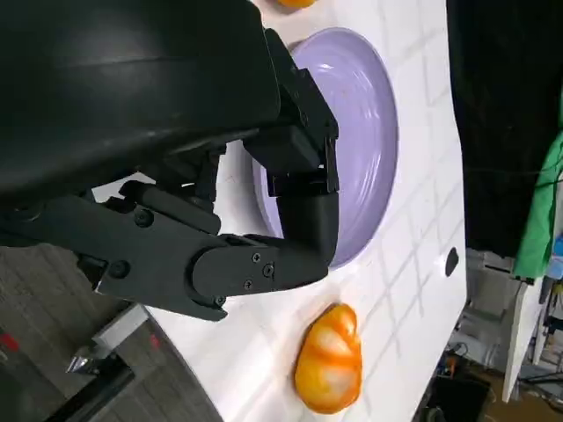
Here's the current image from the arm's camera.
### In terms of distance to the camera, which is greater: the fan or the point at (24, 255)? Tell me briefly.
I can't tell, because I don't see any fan.

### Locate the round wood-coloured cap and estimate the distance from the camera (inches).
I can't find the round wood-coloured cap in this picture.

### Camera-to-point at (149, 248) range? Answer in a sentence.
The picture puts the point at (149, 248) at a depth of 3.1 inches.

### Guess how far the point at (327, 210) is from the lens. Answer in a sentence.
From the lens, the point at (327, 210) is about 4.9 inches away.

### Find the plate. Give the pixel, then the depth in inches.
(361, 132), 13.6 inches

